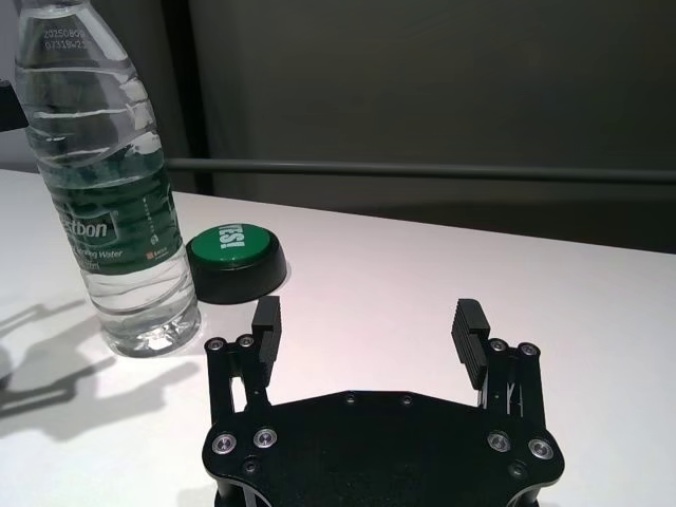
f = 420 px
### Estimate the distance that separates the surface at (420, 487) and the surface at (167, 249).
roughly 20.7 cm

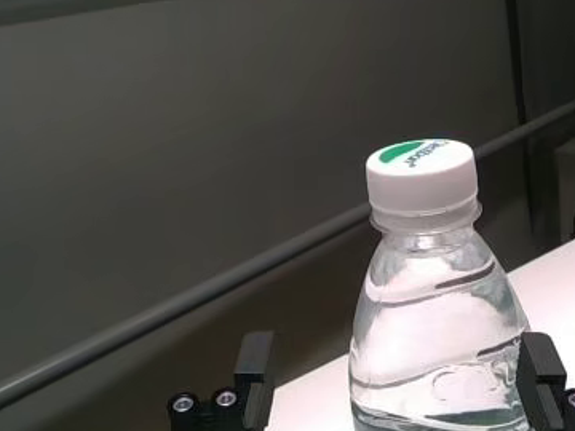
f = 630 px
### Estimate the distance that separates the surface at (341, 147) and the surface at (539, 388).
roughly 93.2 cm

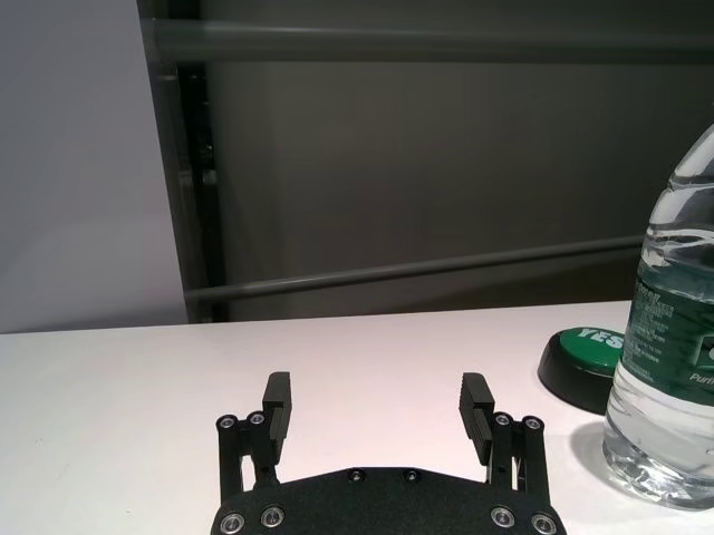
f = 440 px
### Estimate the distance that separates the surface at (270, 346) and the surface at (46, 444).
roughly 18.8 cm

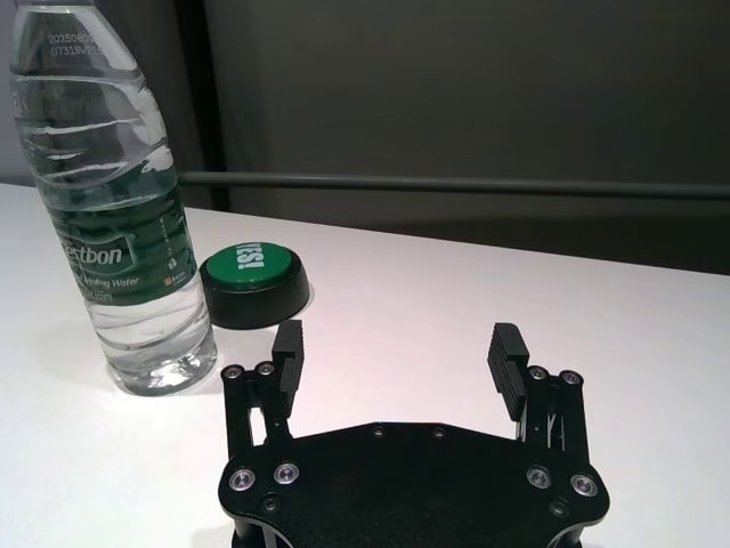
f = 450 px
### Estimate the distance that separates the surface at (706, 176) and the surface at (373, 491).
roughly 99.7 cm

